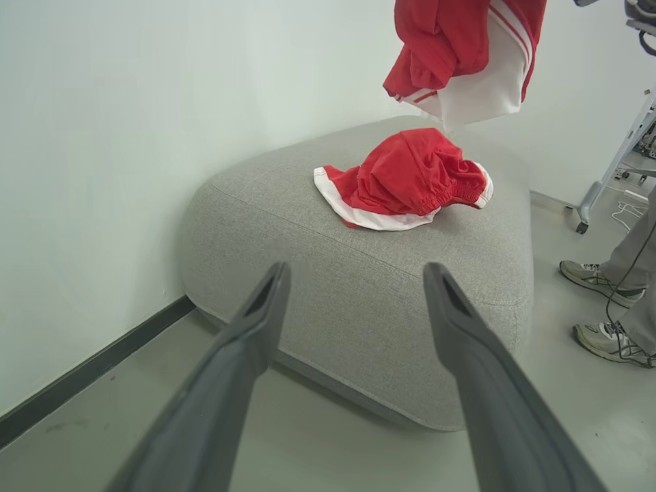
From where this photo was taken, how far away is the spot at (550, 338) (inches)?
Around 33.1 in
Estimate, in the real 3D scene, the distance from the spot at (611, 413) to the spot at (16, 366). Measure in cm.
Around 111.3 cm
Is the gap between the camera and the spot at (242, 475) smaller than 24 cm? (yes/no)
No
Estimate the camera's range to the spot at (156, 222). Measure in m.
Around 0.563 m
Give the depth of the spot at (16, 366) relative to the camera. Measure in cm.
Around 44.5 cm
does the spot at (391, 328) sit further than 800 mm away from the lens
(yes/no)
No
